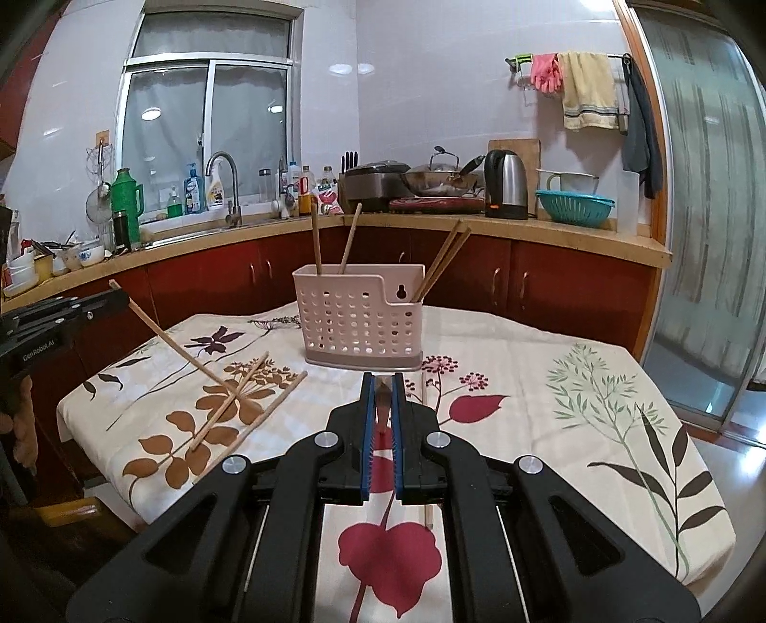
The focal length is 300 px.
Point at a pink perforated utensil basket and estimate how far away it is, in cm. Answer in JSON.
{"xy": [357, 323], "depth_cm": 41.2}
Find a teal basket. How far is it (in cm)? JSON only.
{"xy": [586, 211], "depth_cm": 73.9}
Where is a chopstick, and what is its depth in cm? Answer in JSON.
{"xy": [259, 362], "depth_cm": 45.2}
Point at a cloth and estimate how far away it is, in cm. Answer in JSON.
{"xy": [580, 113], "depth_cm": 73.0}
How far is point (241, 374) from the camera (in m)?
0.423
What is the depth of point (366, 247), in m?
1.122
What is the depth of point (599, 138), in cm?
78.2
